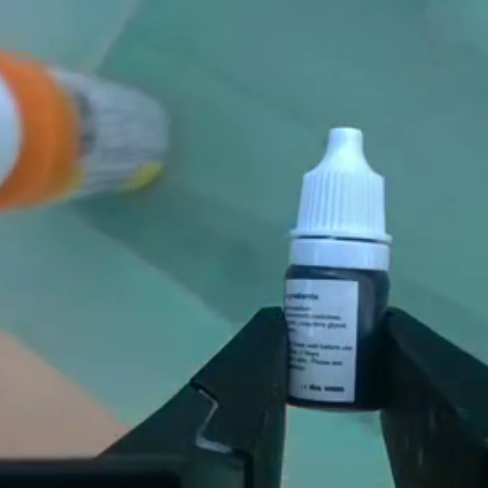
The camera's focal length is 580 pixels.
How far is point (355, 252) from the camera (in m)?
0.095
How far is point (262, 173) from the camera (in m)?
0.195
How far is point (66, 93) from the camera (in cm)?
12.7
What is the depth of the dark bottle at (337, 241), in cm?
9.9
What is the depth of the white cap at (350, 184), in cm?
10.2
